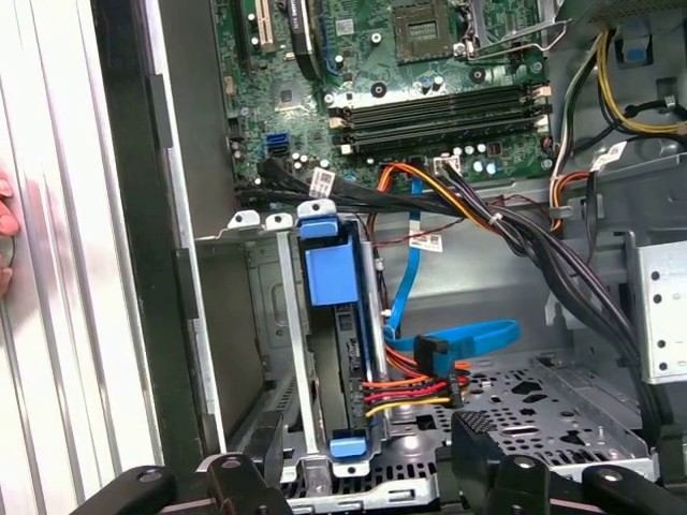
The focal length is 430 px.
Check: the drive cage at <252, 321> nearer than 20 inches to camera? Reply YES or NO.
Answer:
YES.
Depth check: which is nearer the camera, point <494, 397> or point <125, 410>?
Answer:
Point <494, 397>.
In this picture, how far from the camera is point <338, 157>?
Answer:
13.0 inches.
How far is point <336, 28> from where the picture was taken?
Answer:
12.8 inches.
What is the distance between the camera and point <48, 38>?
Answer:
14.2 inches.
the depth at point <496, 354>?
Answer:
13.8 inches.
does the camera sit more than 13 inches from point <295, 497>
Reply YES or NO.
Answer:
NO.
